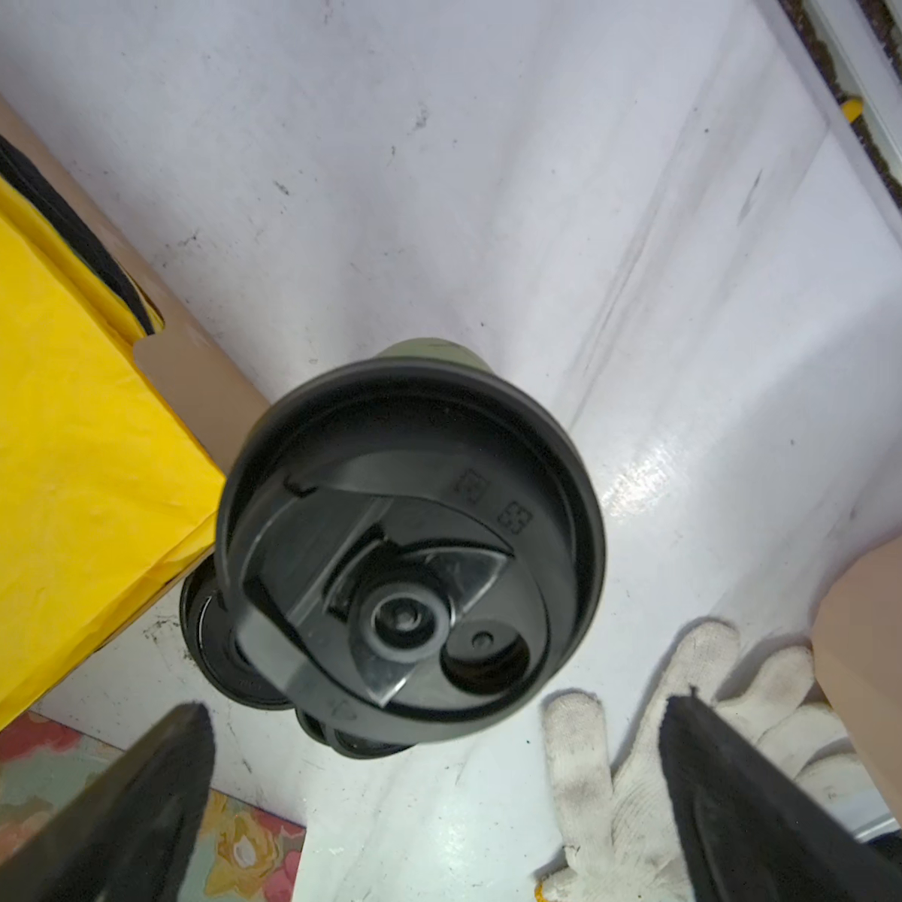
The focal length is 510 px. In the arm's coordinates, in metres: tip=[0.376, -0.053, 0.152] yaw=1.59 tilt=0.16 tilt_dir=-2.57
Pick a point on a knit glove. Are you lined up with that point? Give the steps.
Knit glove: pixel (617, 821)
Where the gripper would land: (430, 669)
Error right in the picture ~ 0.094 m
Error up in the picture ~ -0.204 m
Picture right, in the arm's axes = (cos(yaw), sin(yaw)) = (cos(1.59), sin(1.59)) = (-0.019, 1.000)
Picture up, in the arm's axes = (-sin(yaw), cos(yaw)) = (-1.000, -0.019)
Move = error right * picture right + error up * picture up = 0.094 * (-0.019, 1.000) + (-0.204) * (-1.000, -0.019) = (0.202, 0.098) m
Target = tip + move = (0.376, -0.053) + (0.202, 0.098) = (0.578, 0.045) m
Length of the move = sqrt(0.202**2 + 0.098**2) = 0.225 m
Lined up (within 0.02 m)? 0.225 >= 0.02, so no
